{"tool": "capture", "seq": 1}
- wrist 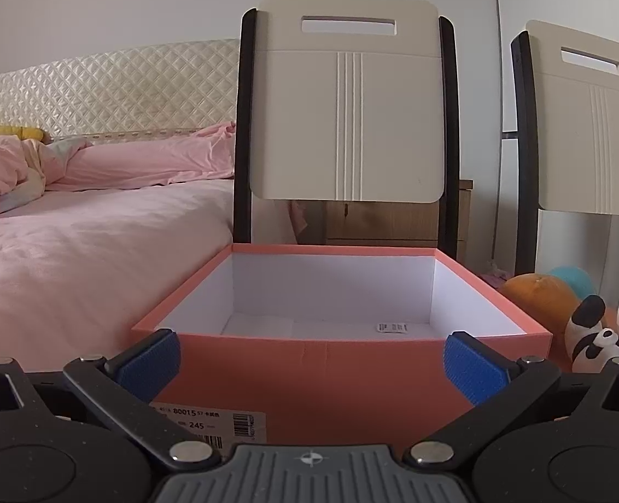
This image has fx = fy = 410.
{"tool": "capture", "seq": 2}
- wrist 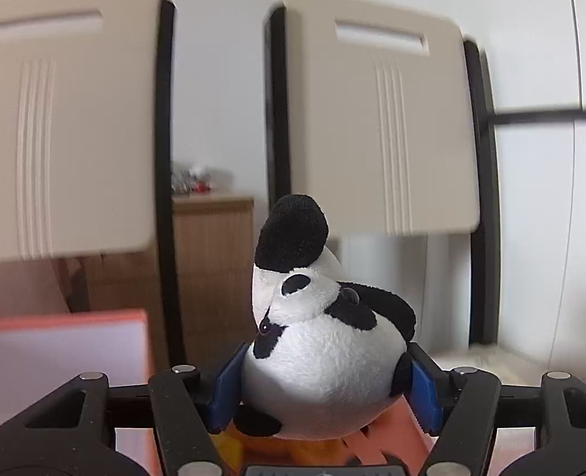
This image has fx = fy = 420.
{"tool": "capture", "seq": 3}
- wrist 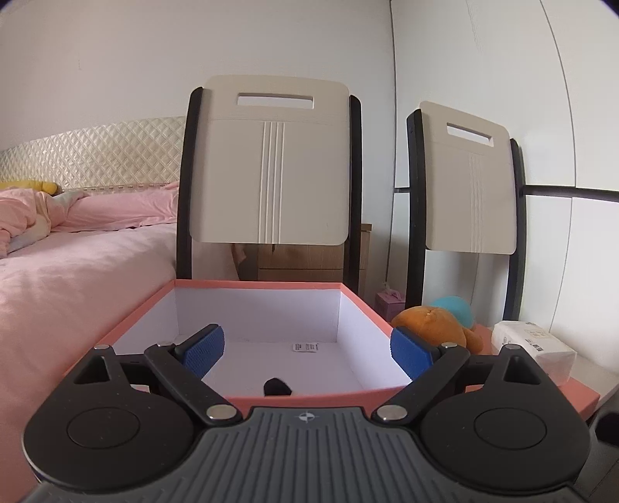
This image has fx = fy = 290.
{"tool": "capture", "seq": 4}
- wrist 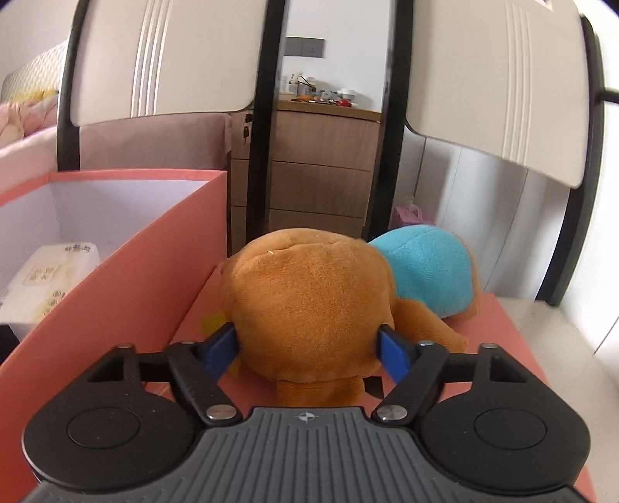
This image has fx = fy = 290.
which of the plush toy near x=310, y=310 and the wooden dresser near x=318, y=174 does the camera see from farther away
wooden dresser
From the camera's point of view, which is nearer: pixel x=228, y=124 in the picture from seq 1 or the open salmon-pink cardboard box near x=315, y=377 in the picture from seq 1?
open salmon-pink cardboard box near x=315, y=377 in the picture from seq 1
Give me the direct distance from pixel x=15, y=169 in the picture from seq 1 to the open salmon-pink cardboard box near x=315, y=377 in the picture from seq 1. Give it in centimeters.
79.8
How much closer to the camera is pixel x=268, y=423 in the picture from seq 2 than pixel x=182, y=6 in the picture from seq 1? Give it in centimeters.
120.3
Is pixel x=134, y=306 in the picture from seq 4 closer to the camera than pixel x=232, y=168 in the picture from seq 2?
yes
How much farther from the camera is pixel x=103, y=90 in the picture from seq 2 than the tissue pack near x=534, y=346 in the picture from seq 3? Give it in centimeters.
15.4
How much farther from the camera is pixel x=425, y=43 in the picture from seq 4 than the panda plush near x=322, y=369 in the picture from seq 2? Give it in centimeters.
10.4
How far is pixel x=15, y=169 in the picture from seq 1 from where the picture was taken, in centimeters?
68.9
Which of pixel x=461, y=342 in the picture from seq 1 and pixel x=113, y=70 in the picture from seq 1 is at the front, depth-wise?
pixel x=461, y=342 in the picture from seq 1
